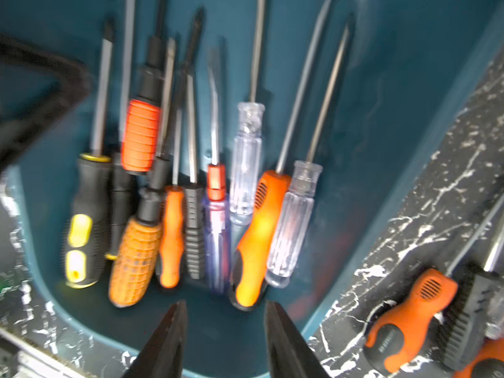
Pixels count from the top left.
For an arm entering from the right edge of the camera's view, which of the ribbed orange handle at (139, 145) or the smooth orange handle at (272, 188) is first in line?
the smooth orange handle

If the wrist camera were aimed at the smooth orange handle at (272, 188), which way should it pan to aim at the ribbed orange handle at (139, 145), right or left?
left

